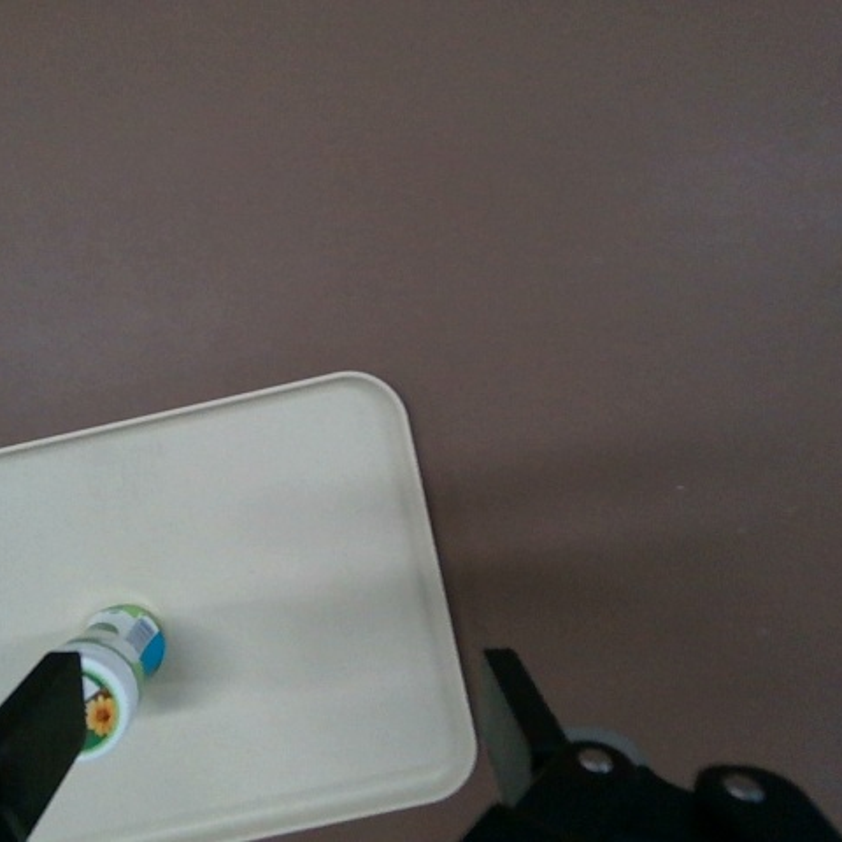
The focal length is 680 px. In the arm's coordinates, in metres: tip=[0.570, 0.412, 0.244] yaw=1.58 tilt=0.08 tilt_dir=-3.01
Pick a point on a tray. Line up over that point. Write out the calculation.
Tray: pixel (267, 527)
Going straight down, the gripper lands at: (317, 489)
Offset right in the picture ≈ -0.031 m
Offset up in the picture ≈ -0.023 m
Picture right, in the arm's axes = (cos(yaw), sin(yaw)) = (cos(1.58), sin(1.58)) = (-0.009, 1.000)
Picture up, in the arm's axes = (-sin(yaw), cos(yaw)) = (-1.000, -0.009)
Move = offset right × picture right + offset up × picture up = -0.031 × (-0.009, 1.000) + (-0.023) × (-1.000, -0.009) = (0.023, -0.031) m
Goal = tip + move = (0.570, 0.412) + (0.023, -0.031) = (0.593, 0.381) m
Distance to move = √(0.023² + (-0.031)²) = 0.039 m
Lined up already (within 0.02 m)? 0.039 ≥ 0.02, so no
